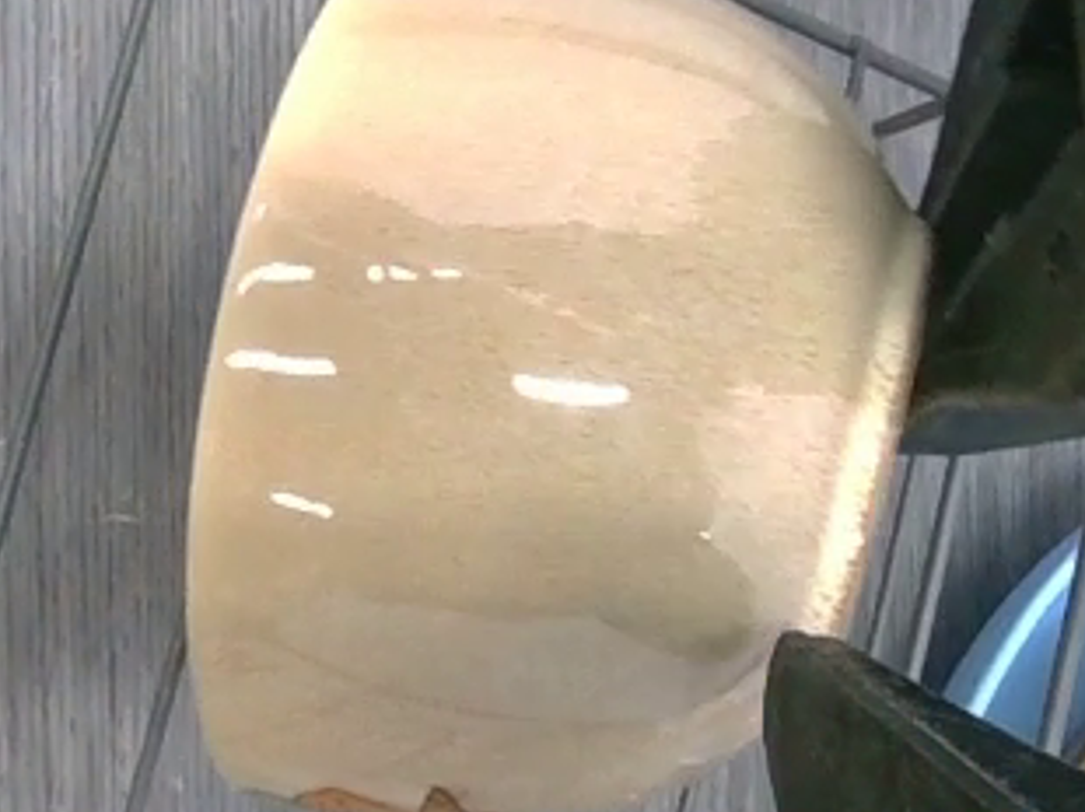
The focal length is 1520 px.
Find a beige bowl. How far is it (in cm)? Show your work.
Location: (537, 498)
Endpoints: (222, 309), (883, 493)
Apparent size = √((883 − 222)² + (493 − 309)²) = 686 px
Physical size ≈ 6.9 cm
Depth = focal length × physical size / apparent size = 1520 × 6.9 / 686 = 15.3 cm
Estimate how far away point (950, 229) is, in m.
0.170
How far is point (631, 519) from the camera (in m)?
0.148
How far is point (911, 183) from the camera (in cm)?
29.3
